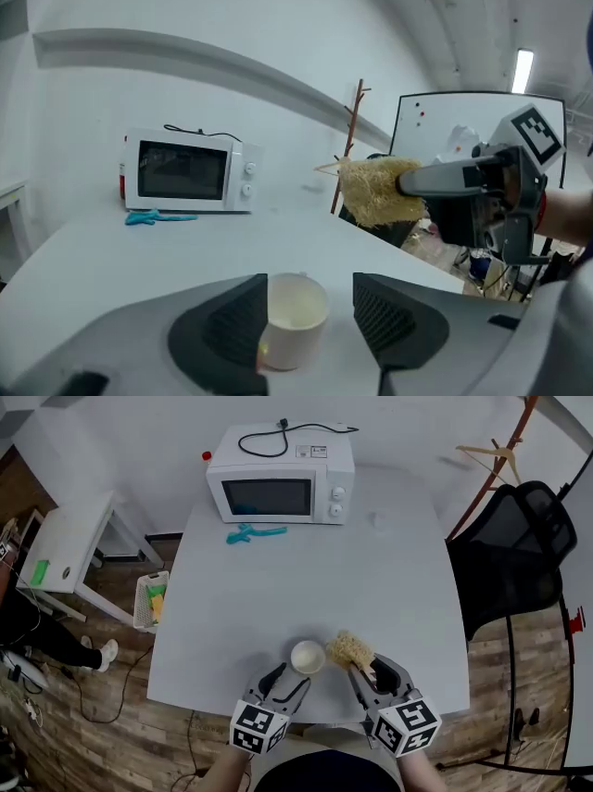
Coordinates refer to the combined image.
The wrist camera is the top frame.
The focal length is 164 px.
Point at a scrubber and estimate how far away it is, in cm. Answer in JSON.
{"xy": [377, 192], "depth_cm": 15.3}
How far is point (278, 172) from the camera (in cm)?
112.3
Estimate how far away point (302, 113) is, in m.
1.106
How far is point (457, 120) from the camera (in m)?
0.793
